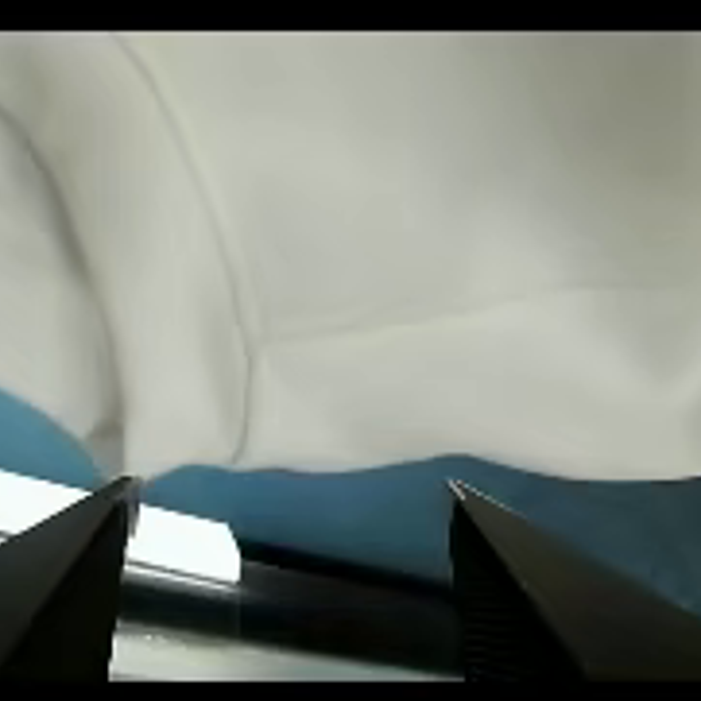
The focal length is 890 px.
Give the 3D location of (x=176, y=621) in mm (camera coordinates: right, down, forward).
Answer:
(-44, 68, 218)

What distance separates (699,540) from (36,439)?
0.181 metres

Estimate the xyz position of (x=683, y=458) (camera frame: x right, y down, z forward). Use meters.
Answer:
(0.086, 0.028, 0.237)

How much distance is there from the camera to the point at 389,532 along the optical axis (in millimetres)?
224

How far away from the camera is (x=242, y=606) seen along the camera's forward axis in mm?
221

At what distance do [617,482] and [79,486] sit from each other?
13.8cm

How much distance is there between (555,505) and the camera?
23.6 centimetres

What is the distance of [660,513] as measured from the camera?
246mm

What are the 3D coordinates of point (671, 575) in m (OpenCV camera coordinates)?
(0.091, 0.064, 0.256)

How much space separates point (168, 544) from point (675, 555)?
14.2 cm

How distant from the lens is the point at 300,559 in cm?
22.0

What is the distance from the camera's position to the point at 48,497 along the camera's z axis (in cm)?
19.6

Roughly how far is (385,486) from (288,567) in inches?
1.27

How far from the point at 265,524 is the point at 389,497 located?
0.104ft

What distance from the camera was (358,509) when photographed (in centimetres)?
21.9

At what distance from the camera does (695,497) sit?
24.7cm

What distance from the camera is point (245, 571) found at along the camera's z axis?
0.217m

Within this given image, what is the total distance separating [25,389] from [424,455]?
3.73 inches
